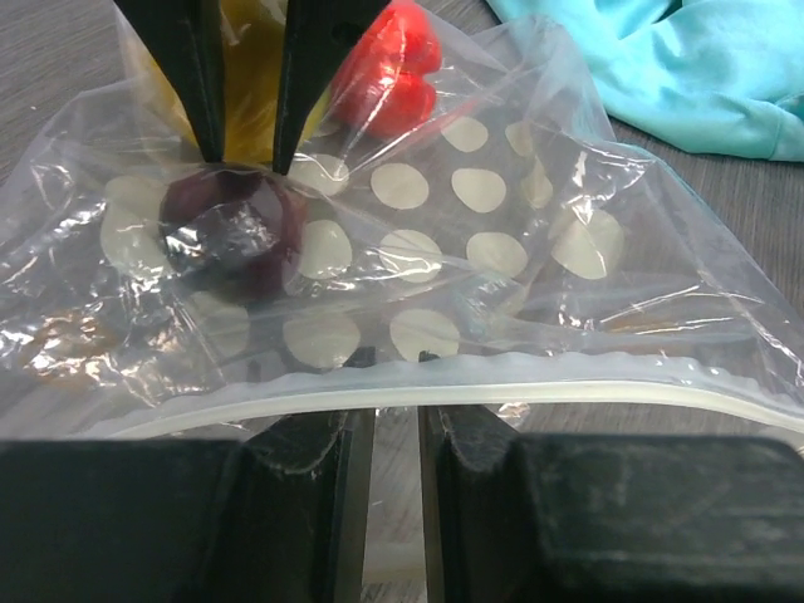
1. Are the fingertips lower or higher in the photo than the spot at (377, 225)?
lower
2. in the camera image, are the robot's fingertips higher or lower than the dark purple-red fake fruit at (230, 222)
lower
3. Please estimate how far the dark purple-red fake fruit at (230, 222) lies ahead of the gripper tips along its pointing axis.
2.3in
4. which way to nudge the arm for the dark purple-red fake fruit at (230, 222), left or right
left
